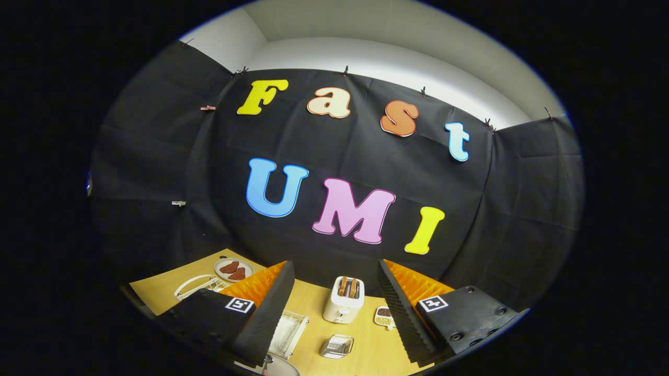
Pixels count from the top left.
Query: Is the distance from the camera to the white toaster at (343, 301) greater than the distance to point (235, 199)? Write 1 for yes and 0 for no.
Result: 0
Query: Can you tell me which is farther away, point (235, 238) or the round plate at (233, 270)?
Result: point (235, 238)
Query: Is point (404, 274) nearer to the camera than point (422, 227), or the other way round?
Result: point (404, 274)
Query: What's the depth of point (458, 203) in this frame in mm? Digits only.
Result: 757
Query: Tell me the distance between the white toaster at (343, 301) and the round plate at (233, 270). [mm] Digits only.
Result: 545
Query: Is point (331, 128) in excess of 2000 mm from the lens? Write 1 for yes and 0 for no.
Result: 0
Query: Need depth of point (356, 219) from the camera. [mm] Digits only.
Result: 804
